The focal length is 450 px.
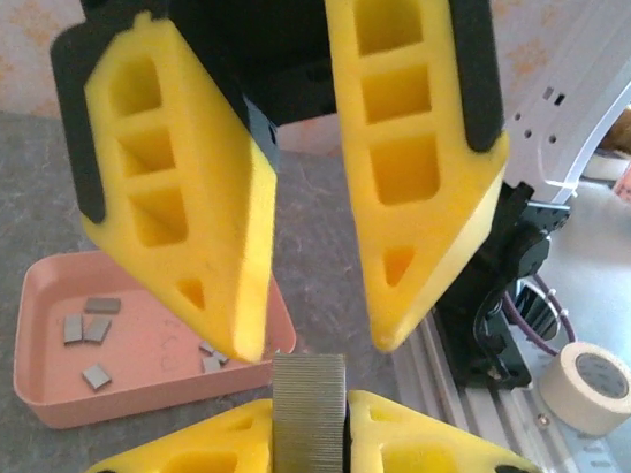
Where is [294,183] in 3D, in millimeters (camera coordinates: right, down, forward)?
(-27, -66, 570)

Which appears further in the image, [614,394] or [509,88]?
[509,88]

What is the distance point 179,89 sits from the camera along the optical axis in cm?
8.0

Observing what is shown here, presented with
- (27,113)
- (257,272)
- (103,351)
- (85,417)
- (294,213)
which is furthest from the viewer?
(27,113)

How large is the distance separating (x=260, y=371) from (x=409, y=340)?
0.15 m

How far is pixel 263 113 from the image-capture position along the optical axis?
13.3 centimetres

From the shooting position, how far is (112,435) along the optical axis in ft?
0.96

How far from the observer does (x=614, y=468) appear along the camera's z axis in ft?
1.13

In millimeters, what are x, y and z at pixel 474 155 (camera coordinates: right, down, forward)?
(25, -12, 70)

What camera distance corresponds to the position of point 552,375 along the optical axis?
0.37 m

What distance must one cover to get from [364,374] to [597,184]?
1.935 feet

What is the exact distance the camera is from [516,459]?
0.06 metres

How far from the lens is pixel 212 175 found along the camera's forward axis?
0.08 meters

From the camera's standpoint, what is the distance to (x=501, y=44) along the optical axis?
599 millimetres

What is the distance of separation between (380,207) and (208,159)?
0.03m

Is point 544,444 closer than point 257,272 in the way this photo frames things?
No

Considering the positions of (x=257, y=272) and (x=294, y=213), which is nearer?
(x=257, y=272)

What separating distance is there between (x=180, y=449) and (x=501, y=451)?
0.159ft

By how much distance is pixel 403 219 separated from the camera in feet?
0.24

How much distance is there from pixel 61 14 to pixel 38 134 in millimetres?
150

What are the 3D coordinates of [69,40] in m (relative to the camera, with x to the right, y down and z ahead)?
(-0.046, -0.037, 0.085)

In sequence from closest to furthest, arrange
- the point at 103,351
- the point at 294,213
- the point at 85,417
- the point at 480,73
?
the point at 480,73 → the point at 85,417 → the point at 103,351 → the point at 294,213

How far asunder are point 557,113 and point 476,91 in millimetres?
296
